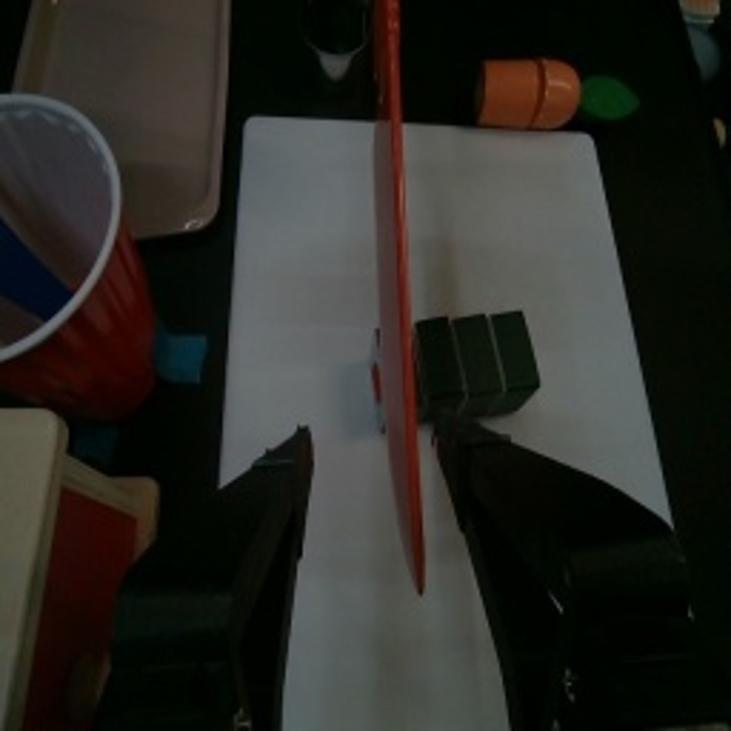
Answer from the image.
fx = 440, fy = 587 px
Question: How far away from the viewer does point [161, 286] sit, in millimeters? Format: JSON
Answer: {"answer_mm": 288}

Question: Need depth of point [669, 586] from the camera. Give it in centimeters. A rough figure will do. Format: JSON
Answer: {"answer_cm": 7}

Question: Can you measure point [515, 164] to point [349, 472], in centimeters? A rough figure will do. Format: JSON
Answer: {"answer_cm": 22}

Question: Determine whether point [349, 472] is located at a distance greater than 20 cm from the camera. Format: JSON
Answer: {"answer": true}

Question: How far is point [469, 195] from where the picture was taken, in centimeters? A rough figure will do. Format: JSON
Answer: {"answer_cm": 33}

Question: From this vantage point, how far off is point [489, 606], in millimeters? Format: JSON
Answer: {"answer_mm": 111}

